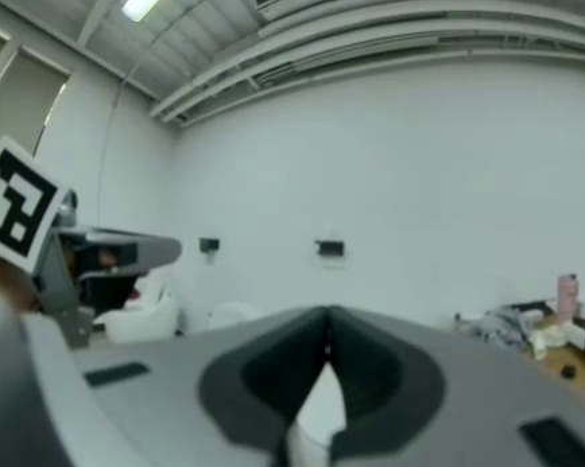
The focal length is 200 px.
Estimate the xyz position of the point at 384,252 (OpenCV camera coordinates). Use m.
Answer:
(0.556, 0.125, 1.150)

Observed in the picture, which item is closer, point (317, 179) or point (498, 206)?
point (498, 206)

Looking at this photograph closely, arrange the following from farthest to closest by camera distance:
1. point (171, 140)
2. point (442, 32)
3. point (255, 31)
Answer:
point (171, 140) > point (255, 31) > point (442, 32)

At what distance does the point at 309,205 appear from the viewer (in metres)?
1.436

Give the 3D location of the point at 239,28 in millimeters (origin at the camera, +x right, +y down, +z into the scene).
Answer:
(-598, -1892, 1358)

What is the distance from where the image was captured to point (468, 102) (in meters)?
0.900

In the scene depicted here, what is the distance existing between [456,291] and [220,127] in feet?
8.702

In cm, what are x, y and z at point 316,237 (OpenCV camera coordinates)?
(16.1, 2.9, 138.5)

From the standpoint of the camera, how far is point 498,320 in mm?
571

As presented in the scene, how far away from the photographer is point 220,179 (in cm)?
196.3

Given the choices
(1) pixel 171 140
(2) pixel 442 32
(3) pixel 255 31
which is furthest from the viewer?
(1) pixel 171 140

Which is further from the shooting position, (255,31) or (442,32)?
(255,31)

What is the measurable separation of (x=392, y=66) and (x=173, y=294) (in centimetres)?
281.1

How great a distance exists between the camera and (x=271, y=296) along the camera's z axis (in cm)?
152.1

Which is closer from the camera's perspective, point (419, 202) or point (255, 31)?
point (419, 202)

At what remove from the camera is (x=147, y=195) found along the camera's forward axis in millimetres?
2302

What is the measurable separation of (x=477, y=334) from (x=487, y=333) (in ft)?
0.349

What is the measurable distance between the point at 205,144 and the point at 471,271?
274.9 cm

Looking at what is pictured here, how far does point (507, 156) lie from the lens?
775 mm

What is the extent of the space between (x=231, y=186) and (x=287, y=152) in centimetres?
64.5

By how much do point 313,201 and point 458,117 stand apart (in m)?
1.202

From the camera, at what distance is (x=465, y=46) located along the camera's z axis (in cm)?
81.1

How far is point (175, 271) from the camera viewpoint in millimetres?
2176
